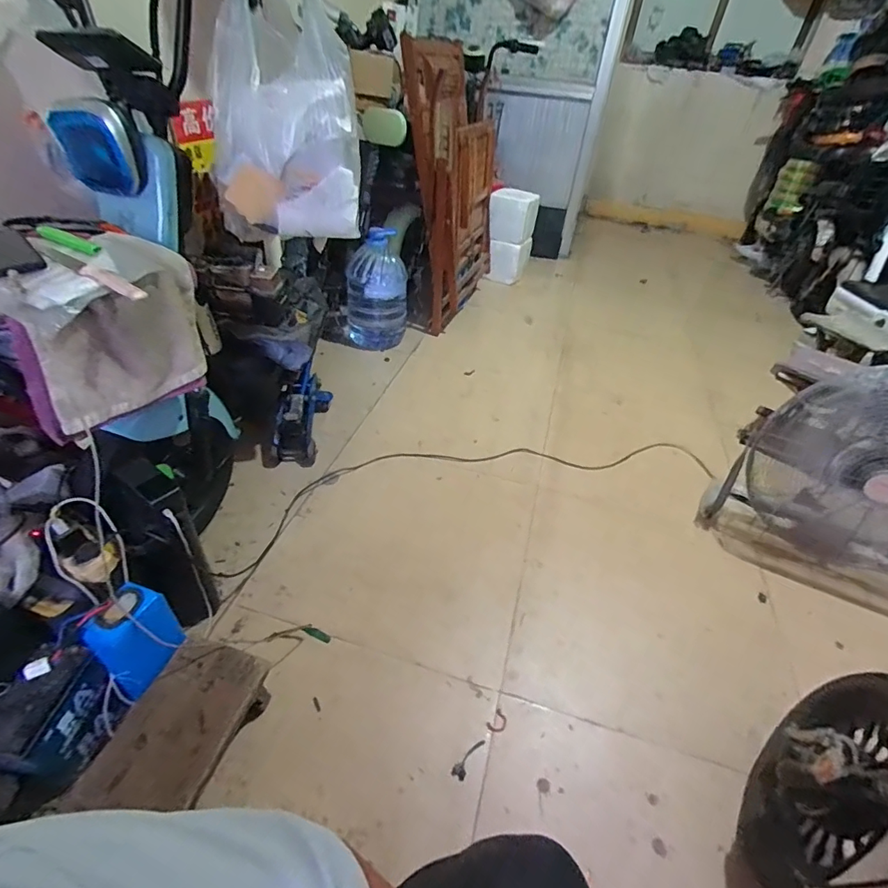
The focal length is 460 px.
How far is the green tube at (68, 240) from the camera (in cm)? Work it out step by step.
Edges: (35, 229), (100, 251)
Actual size ≈ 9.9 cm
Apparent size = sqrt((100 - 35)^2 + (251 - 229)^2) = 69 px
Depth = focal length * actual size / apparent size = 460 * 9.9 / 69 = 66.0 cm
